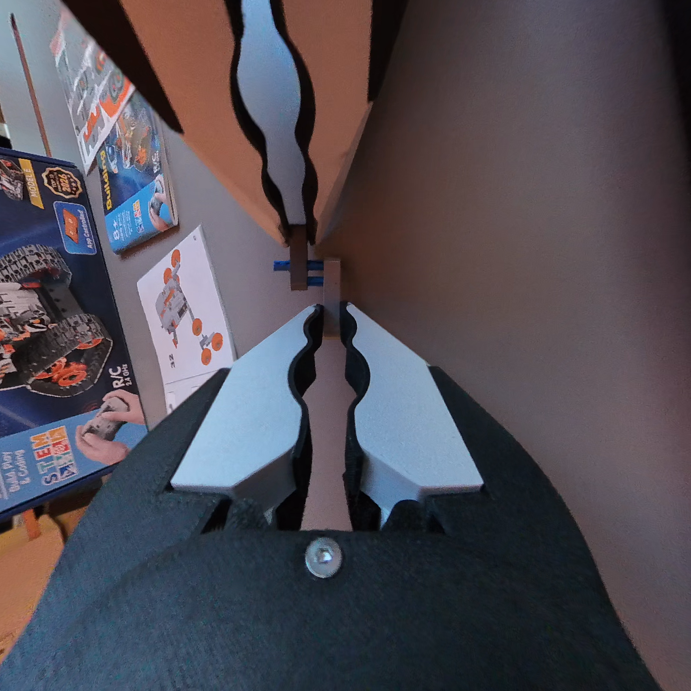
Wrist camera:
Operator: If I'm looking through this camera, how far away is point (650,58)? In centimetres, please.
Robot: Approx. 8.4 centimetres
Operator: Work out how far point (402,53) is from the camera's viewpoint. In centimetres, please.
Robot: Approx. 11.8 centimetres
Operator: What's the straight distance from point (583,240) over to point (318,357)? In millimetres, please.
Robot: Approx. 122 millimetres
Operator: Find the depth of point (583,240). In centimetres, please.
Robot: Approx. 10.0 centimetres
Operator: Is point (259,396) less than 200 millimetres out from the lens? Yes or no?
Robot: Yes
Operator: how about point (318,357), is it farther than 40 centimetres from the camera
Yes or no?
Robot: No
